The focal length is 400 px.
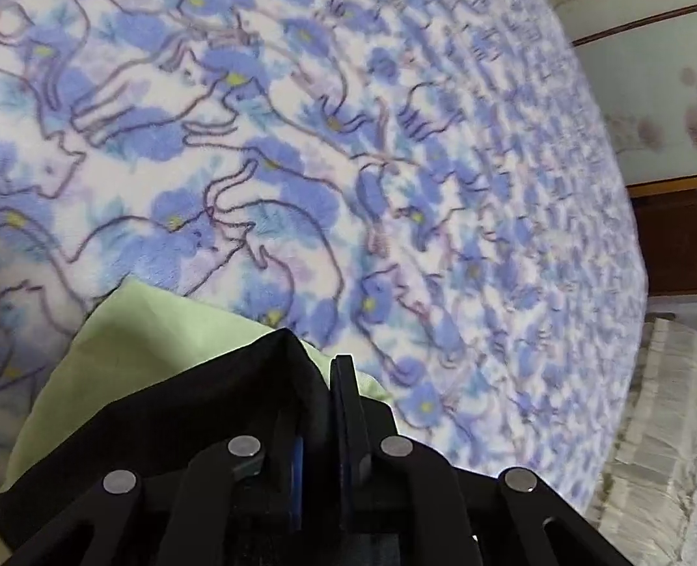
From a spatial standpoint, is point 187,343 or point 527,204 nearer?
point 187,343

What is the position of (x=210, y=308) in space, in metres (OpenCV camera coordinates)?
(-0.086, 0.017, 0.242)

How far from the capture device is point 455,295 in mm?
400

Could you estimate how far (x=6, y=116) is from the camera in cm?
16.0

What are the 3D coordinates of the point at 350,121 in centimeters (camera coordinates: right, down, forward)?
(0.3, -13.9, 32.8)

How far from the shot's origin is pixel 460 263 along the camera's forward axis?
0.408 metres

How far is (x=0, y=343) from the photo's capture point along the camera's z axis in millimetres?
165

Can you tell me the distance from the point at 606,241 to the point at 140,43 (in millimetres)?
979

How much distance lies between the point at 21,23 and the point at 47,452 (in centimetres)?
27.8

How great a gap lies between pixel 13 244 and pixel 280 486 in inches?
8.45

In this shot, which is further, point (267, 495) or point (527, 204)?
point (527, 204)

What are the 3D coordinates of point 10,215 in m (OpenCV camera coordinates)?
(-0.194, -0.038, 0.169)

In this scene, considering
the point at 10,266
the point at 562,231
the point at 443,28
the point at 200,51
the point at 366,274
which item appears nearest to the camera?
the point at 10,266

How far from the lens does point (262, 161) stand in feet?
0.891

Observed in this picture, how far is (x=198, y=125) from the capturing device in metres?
0.243

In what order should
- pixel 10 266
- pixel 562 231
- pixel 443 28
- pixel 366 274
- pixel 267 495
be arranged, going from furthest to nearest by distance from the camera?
pixel 562 231 → pixel 443 28 → pixel 366 274 → pixel 10 266 → pixel 267 495

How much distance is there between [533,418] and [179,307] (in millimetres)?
503

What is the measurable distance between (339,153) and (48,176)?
0.220 m

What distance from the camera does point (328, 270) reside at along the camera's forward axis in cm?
30.0

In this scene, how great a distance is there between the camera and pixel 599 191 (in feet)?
2.719

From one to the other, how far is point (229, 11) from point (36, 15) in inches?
6.04

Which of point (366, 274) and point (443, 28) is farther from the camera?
point (443, 28)

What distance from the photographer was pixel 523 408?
1.620 feet
